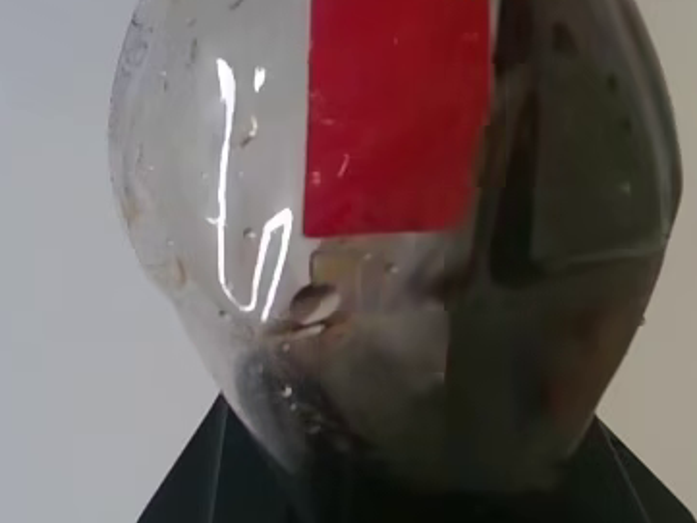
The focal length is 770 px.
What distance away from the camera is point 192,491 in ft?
0.215

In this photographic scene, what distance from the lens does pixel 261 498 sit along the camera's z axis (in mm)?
64

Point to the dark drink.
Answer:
(553, 222)

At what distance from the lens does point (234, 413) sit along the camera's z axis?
0.072 m

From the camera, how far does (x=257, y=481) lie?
2.58 inches

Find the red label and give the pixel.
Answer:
(396, 10)

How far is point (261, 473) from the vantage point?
6.6 cm
